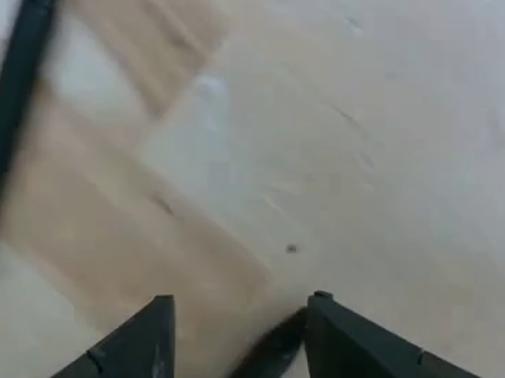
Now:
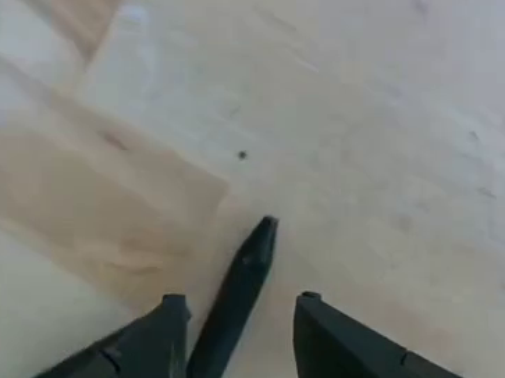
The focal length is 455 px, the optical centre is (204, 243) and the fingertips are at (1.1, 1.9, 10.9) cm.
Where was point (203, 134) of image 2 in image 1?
[255, 217]
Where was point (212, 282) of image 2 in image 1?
[237, 356]
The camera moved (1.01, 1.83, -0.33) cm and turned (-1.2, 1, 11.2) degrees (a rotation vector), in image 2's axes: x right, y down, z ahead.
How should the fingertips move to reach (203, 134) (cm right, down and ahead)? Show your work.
Match in image 1: (255, 217)
Lens distortion: small
Corrected for the turn = (255, 217) rotated by (1.2, -1, -11.2) degrees = (240, 199)
Disparity in y = 199 − 134 = 65 px
Pixels from centre = 199 − 243 = -44 px
Depth = (focal length × move down − pixels from centre × move ahead) ÷ disparity = (455 × 1.83 − (-44) × (-0.33)) ÷ 65 = (832.65 − 14.52) ÷ 65 = 818.13 ÷ 65 = 12.6 cm
Right of the camera = (x − centre x) × depth ÷ focal length = (203 − 204) × 12.6 ÷ 455 = 0.0 cm
Down from the camera = (y − centre y) × depth ÷ focal length = (134 − 243) × 12.6 ÷ 455 = -3.0 cm
From the fingertips = (right, down, depth) − fingertips = (0.0, -3.0, 12.6) − (1.1, 1.9, 10.9) = (-1.1, -4.9, 1.7) cm
Is that point where the fingertips would close? no
